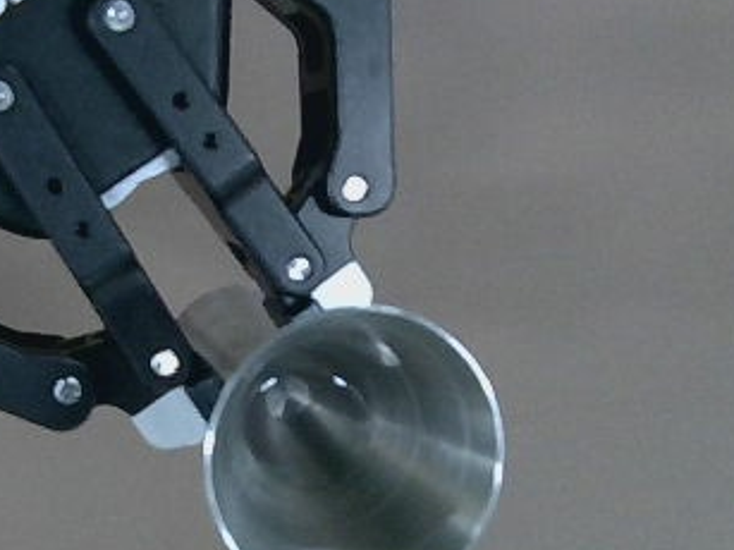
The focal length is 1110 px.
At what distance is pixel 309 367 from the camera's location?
208mm

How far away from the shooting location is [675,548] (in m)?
0.379

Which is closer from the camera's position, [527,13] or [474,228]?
[474,228]

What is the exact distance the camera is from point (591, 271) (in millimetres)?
401

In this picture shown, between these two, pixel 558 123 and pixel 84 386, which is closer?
pixel 84 386

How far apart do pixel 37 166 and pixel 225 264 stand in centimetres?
18.6

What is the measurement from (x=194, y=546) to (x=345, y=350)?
0.603 feet

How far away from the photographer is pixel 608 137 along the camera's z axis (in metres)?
0.416

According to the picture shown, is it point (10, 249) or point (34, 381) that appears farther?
point (10, 249)

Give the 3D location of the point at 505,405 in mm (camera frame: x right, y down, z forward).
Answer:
(47, 45, 382)

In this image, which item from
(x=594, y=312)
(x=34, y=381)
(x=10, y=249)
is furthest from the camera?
(x=594, y=312)

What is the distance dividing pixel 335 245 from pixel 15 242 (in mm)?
188

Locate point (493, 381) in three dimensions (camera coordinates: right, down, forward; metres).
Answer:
(0.043, 0.037, 0.384)

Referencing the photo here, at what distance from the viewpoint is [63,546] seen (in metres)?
0.345

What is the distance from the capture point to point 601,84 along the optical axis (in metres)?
0.422

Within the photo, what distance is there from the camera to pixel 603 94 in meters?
0.420

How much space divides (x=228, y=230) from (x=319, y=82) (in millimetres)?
35

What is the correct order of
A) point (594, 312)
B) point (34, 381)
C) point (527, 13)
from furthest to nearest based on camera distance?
point (527, 13), point (594, 312), point (34, 381)

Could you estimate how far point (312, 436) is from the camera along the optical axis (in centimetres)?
20.9

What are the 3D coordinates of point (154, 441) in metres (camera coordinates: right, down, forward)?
(-0.042, 0.033, 0.213)

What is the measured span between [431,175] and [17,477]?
6.97 inches

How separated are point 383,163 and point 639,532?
214 mm

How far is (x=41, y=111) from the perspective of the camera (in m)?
0.193
